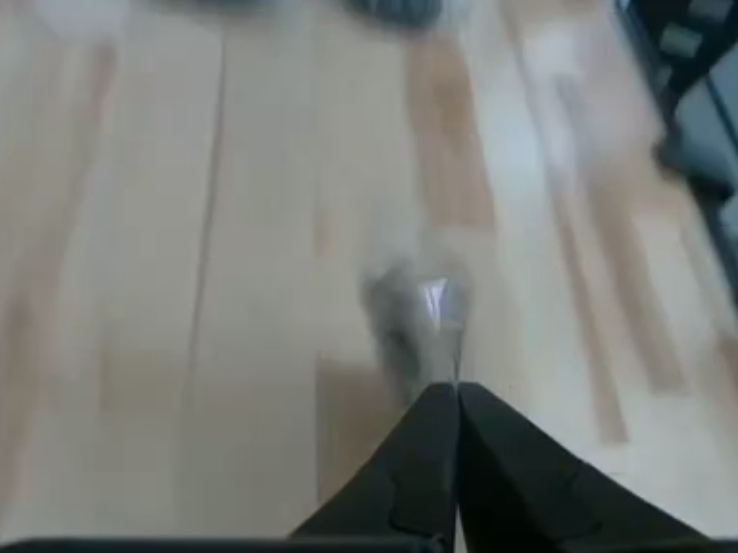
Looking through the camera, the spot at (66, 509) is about 17.6 centimetres away.
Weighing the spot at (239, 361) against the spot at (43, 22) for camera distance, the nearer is the spot at (239, 361).
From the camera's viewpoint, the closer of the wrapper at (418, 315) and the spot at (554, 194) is the wrapper at (418, 315).
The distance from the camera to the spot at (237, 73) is 29.4 centimetres.
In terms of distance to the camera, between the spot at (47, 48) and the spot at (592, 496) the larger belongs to the spot at (47, 48).
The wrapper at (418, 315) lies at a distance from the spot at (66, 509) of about 13.8 centimetres.
